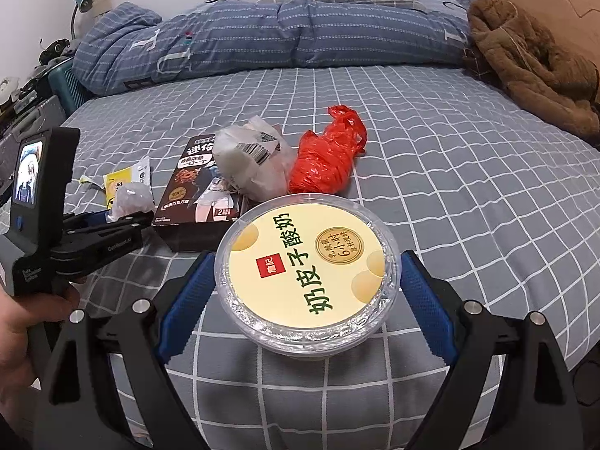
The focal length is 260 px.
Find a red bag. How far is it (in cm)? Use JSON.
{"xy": [323, 165], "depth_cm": 24.2}
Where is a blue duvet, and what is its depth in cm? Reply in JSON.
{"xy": [129, 49], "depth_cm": 69.4}
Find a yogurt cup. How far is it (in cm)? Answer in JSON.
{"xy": [307, 269], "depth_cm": 10.8}
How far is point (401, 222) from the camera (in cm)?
24.9
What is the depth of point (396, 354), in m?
0.151
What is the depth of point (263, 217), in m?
0.133
